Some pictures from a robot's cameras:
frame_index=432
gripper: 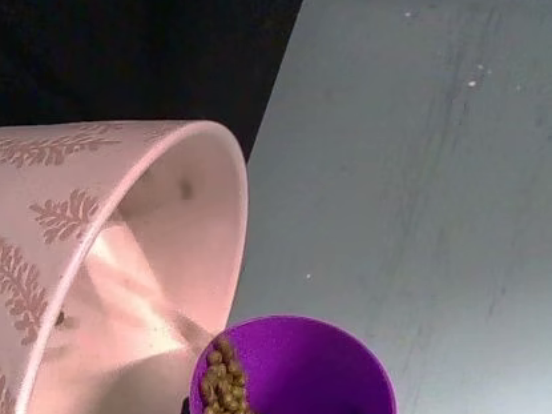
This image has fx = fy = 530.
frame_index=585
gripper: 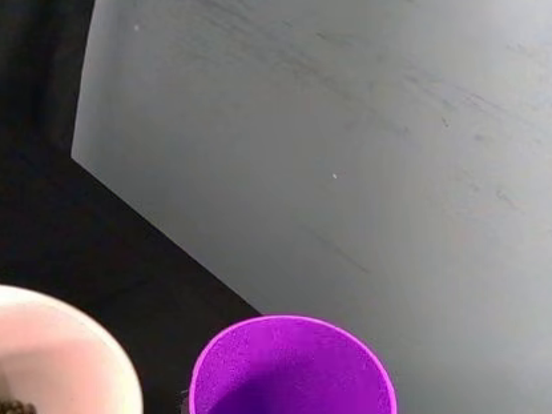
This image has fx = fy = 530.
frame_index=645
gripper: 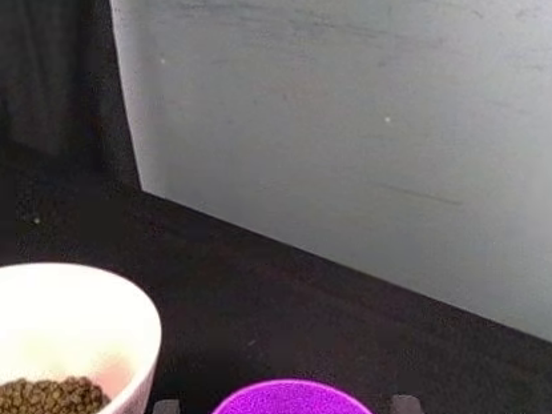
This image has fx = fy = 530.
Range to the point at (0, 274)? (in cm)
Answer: 26.5 centimetres
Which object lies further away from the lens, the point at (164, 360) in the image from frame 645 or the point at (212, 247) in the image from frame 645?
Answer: the point at (212, 247) in the image from frame 645
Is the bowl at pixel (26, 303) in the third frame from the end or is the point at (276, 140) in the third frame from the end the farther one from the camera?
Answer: the point at (276, 140) in the third frame from the end
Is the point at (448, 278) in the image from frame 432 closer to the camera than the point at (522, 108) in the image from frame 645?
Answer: no
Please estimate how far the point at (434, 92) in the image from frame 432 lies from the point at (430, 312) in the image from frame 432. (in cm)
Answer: 30.6 centimetres
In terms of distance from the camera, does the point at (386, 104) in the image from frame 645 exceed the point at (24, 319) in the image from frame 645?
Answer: yes
